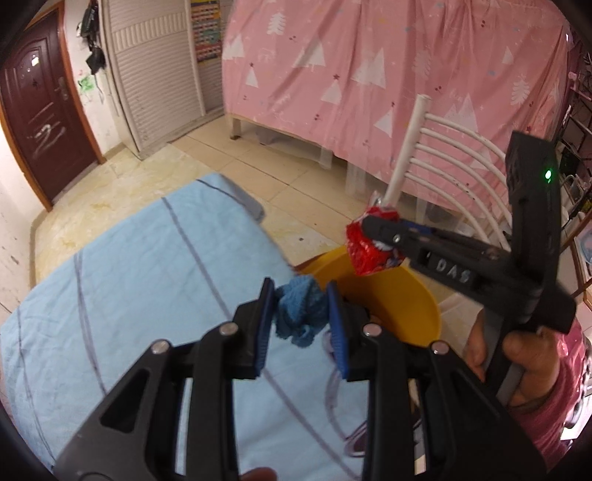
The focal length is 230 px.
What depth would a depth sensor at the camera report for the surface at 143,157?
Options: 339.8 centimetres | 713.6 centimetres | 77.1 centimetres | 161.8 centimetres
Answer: 161.8 centimetres
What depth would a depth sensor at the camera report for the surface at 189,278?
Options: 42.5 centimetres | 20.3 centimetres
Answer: 20.3 centimetres
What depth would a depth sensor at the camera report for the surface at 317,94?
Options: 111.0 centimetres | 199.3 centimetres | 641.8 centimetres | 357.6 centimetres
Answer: 111.0 centimetres
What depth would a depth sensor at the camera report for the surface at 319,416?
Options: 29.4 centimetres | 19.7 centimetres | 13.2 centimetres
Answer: 13.2 centimetres
